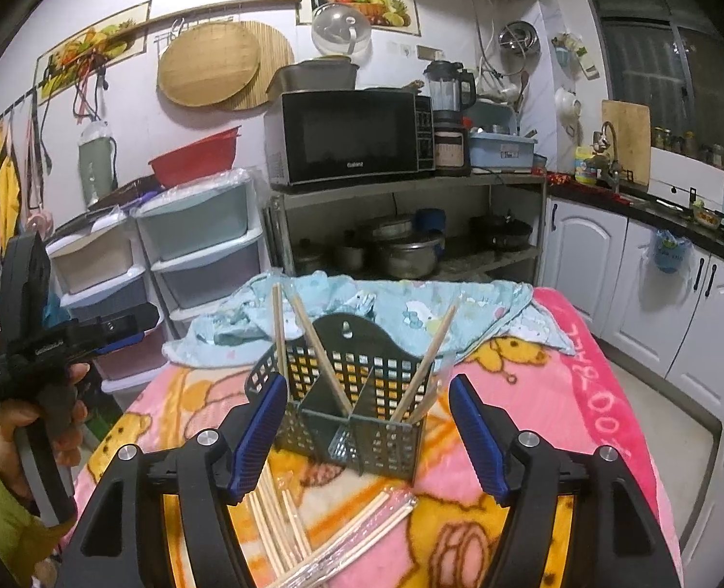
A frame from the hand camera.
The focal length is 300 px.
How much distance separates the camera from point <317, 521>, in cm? Maybe 23.1 cm.
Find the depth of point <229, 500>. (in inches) The depth is 2.4 in.
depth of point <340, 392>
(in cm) Estimated at 29.8 cm.
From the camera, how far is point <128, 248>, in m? Depth: 0.637 m.
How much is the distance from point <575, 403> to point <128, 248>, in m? About 1.040 m apart.
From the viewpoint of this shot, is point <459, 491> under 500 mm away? yes
